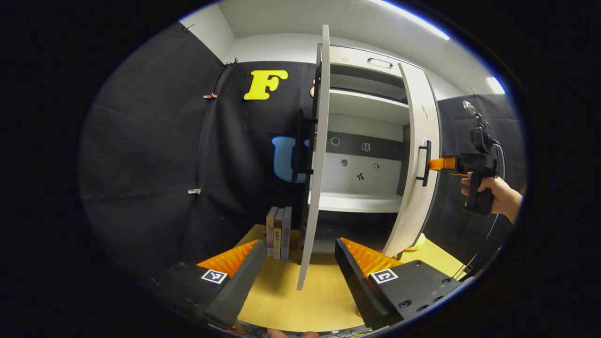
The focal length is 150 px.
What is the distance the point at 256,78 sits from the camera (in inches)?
33.76

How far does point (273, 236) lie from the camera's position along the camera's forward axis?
59.5 centimetres

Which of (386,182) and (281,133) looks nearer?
(386,182)

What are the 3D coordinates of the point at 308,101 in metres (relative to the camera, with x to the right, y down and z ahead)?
(0.057, -0.528, 0.893)

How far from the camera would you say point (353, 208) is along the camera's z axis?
46.9 centimetres

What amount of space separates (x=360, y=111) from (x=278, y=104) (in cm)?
53.0

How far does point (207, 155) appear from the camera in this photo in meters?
0.837

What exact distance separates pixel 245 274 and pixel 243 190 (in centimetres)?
89.6

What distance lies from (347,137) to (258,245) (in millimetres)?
712

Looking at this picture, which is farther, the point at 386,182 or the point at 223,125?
the point at 223,125

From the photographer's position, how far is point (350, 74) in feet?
1.632

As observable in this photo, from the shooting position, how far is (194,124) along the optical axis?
28.01 inches

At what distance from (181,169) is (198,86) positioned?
1.953 ft

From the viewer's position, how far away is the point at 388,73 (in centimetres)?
40.9

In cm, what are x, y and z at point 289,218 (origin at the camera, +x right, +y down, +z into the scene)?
(-4.2, 22.2, 58.8)

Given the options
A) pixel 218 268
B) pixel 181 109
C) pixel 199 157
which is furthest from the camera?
pixel 199 157

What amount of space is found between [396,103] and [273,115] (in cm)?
71.2

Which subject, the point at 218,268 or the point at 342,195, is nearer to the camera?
the point at 218,268

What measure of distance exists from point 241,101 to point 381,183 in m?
1.052

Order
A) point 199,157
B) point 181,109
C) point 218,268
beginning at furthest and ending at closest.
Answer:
point 199,157 → point 181,109 → point 218,268

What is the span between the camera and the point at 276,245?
592 millimetres

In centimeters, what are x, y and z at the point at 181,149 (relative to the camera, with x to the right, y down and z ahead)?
(-66.5, -14.4, 64.8)

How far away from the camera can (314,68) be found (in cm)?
88.2
